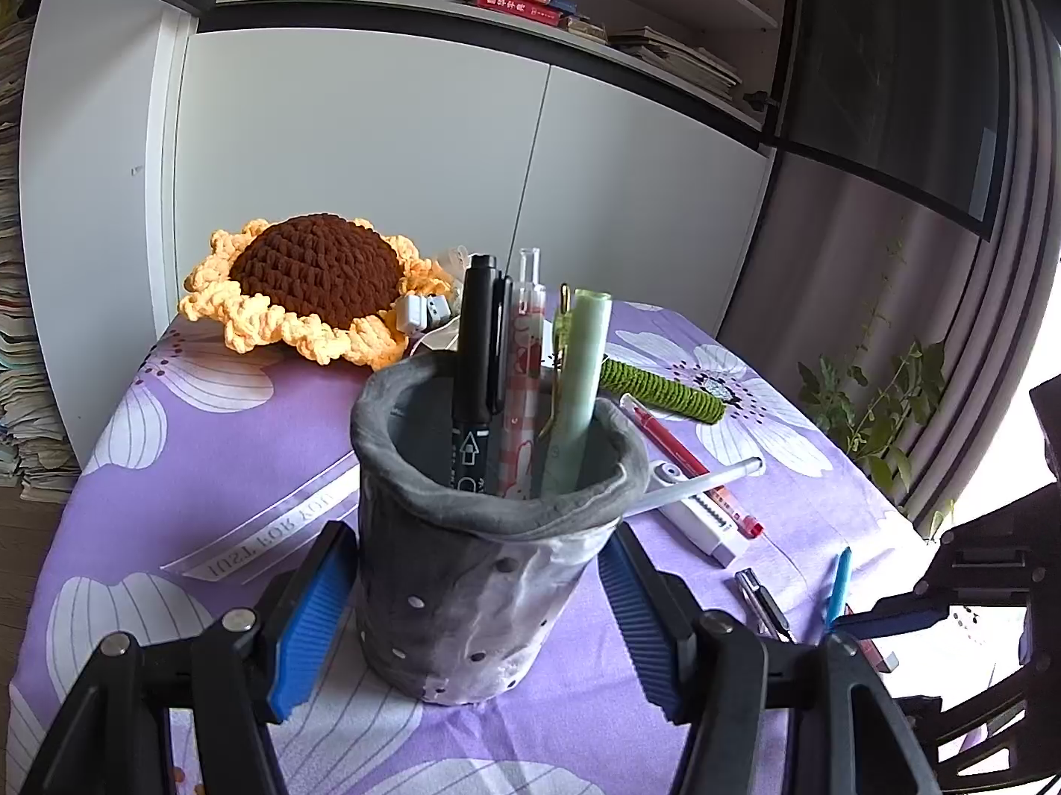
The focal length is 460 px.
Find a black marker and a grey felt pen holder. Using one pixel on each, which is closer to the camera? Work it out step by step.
Black marker: at (477, 399), depth: about 12.1 cm
Grey felt pen holder: at (469, 580), depth: about 9.0 cm
Depths: 9.0 < 12.1
Closer to the camera: grey felt pen holder
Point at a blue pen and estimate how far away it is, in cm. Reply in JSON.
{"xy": [846, 557], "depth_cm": 20.2}
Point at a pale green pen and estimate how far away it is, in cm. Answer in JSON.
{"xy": [589, 311], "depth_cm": 10.8}
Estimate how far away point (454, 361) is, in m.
0.124
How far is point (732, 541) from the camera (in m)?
0.207
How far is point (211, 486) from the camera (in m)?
0.190
